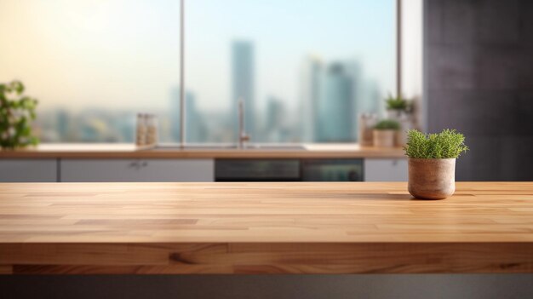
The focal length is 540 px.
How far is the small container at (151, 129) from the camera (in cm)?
389.5
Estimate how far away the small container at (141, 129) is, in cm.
384.6
